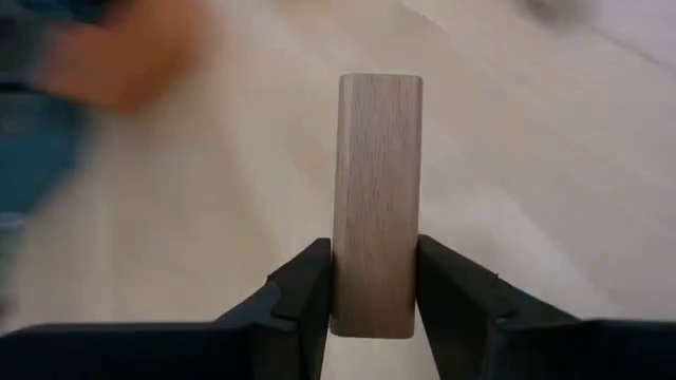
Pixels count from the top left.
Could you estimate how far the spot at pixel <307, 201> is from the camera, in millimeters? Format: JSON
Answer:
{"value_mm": 249}
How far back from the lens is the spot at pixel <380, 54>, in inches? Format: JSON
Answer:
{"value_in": 10.4}
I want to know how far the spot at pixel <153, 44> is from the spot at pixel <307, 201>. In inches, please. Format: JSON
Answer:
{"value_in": 11.7}
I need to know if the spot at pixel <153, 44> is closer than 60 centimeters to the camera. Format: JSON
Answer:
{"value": true}
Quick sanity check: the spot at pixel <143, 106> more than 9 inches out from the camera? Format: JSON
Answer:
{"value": true}
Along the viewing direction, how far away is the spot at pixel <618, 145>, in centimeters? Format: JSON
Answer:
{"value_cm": 16.4}
